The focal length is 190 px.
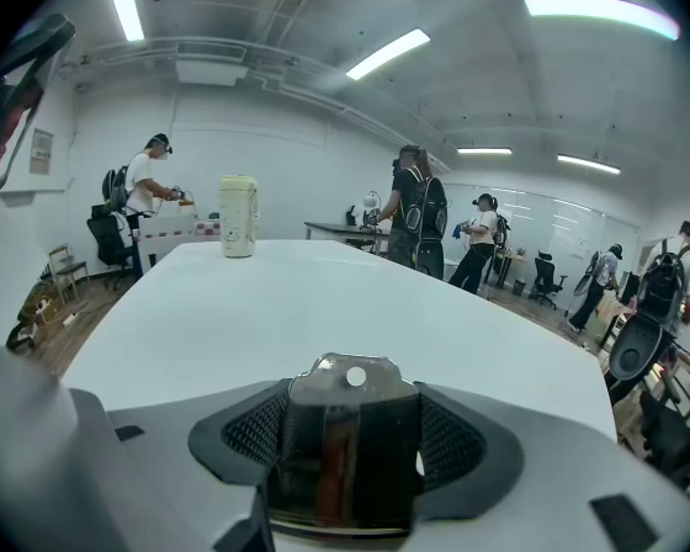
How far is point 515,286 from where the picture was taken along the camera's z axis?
3.15m

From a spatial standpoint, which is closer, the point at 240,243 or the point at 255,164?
the point at 240,243

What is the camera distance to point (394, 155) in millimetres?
3941

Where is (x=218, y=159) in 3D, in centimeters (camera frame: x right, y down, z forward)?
(-195.7, -183.2, 235.1)

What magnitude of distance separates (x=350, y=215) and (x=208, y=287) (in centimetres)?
393.0

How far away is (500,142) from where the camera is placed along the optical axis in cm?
315.1

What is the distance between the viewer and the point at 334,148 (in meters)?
3.23

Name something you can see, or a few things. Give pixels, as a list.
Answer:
- shiny metal plate [349, 455]

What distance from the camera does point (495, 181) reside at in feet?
12.08

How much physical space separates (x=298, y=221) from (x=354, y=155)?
5.814 feet

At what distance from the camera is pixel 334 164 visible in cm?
335.8

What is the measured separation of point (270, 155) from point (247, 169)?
45.0 centimetres

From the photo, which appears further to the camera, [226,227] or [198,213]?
[198,213]

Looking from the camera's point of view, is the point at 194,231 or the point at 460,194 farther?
the point at 460,194

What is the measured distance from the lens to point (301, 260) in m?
0.46

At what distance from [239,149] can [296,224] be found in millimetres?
1613

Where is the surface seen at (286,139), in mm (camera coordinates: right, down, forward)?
(-1005, -2340, 2763)

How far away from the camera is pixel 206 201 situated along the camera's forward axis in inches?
97.86
